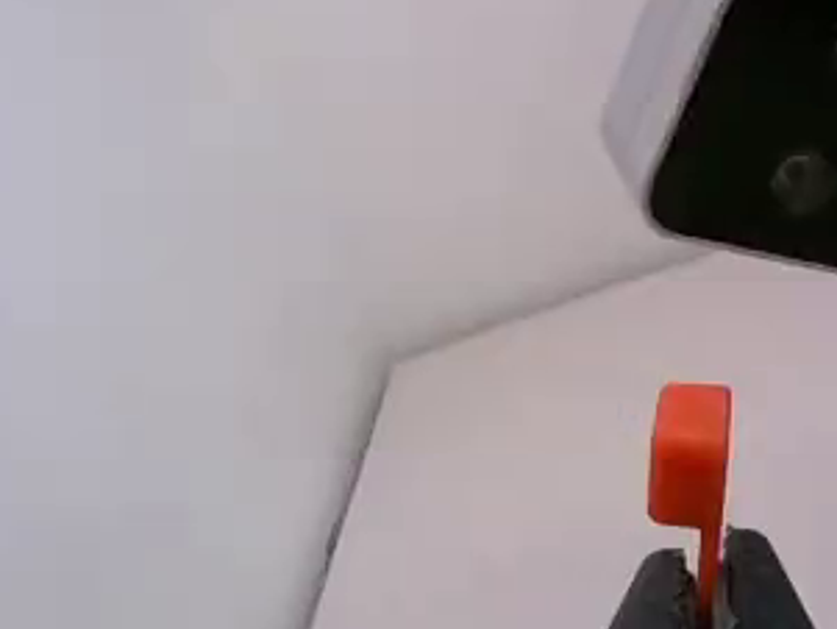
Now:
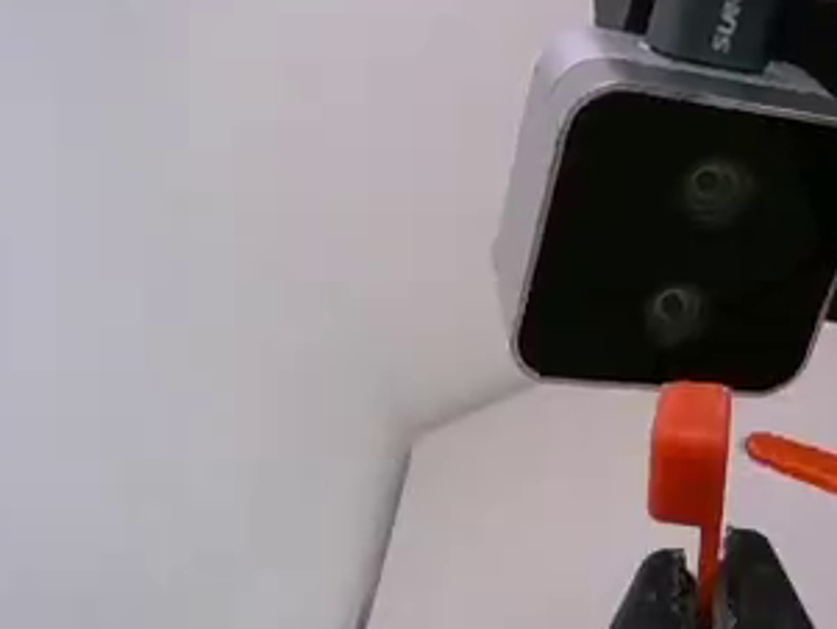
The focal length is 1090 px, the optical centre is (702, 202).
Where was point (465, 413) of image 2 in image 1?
[445, 345]
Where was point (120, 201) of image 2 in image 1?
[118, 107]
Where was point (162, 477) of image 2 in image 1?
[147, 381]
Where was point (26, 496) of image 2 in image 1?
[14, 387]
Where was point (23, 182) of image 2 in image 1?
[24, 79]
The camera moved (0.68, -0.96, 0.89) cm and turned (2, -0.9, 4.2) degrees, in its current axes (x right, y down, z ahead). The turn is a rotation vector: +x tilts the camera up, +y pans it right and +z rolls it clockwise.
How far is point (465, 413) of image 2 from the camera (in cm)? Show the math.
Same point in image 1: (445, 345)
Lens distortion: small
Without the rotation = (445, 345) rotated by (-2, 0.9, -4.2) degrees = (474, 401)
Parallax in y = 401 - 413 = -12 px
Pixels from centre = 401 - 202 = 199 px
Depth = (focal length × move down - pixels from centre × move ahead) / parallax = (1090 × (-0.96) - 199 × 0.89) / (-12) = (-1046.4 - 177.11) / (-12) = -1223.51 / (-12) = 102.0 cm
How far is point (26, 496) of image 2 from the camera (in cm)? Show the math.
Same point in image 1: (14, 387)
Lens distortion: too large to triangulate
Depth by eye ≈ 56.4 cm
